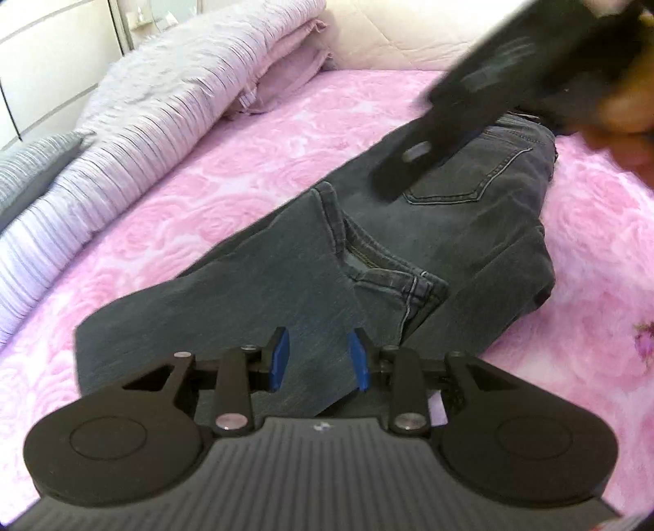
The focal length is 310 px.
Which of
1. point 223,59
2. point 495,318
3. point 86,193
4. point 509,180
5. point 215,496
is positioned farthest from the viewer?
point 223,59

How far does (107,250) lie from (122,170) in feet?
0.419

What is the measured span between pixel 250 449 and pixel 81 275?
0.415 m

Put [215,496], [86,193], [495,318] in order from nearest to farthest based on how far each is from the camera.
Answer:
1. [215,496]
2. [495,318]
3. [86,193]

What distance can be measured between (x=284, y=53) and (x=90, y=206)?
22.87 inches

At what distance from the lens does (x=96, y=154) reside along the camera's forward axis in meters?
0.354

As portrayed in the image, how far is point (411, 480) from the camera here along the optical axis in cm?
4.4

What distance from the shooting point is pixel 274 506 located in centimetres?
3.8

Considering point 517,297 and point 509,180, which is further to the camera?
point 509,180

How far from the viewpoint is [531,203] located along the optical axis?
0.231 meters

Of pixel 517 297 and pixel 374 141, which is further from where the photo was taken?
pixel 374 141

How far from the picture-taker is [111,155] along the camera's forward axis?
359 mm

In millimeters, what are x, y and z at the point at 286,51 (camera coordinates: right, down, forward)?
(-100, -539, 618)

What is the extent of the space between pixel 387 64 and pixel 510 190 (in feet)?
2.350

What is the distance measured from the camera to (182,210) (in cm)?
36.6

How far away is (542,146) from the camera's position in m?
0.281

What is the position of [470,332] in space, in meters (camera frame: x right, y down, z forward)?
(0.088, 0.041, 0.164)

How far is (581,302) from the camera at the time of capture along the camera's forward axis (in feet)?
0.586

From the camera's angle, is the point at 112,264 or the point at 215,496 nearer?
the point at 215,496

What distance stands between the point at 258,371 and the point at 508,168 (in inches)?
11.55

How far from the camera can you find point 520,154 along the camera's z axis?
0.875 feet

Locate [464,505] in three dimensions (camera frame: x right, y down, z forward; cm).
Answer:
(2.4, 4.1, 3.5)

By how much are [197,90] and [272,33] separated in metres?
0.254
